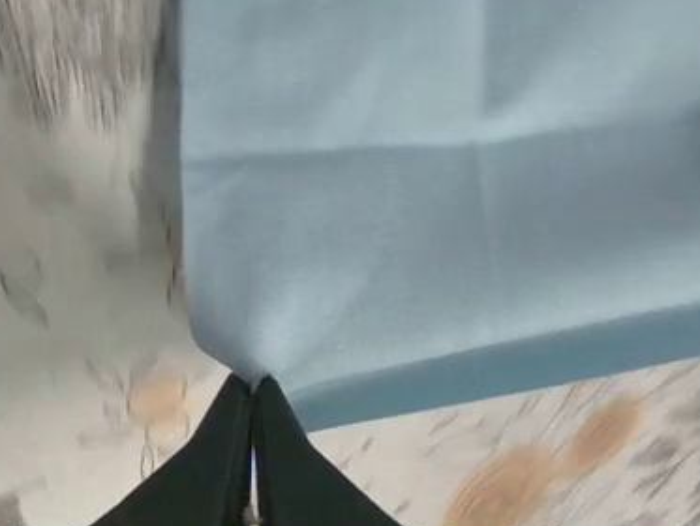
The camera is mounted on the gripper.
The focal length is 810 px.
Q: Point 582,359: more than 8.2 centimetres from the lens or not? (Y/N)
A: Y.
Q: How much more remote from the camera is point 340,365 than point 158,183?
A: 2.2 centimetres.
Q: Checking: how far is point 171,196 from point 684,305?
A: 11.7 centimetres.
Q: Point 517,123 — depth?
A: 17.0 centimetres.
Q: Is point 455,354 less than 10 centimetres from the camera? (Y/N)
A: N.
Q: I want to know how far point 684,305 is from the camera.
A: 18.8 centimetres.
Q: Estimate how far from the lens point 171,196 is.
A: 14.4 centimetres.
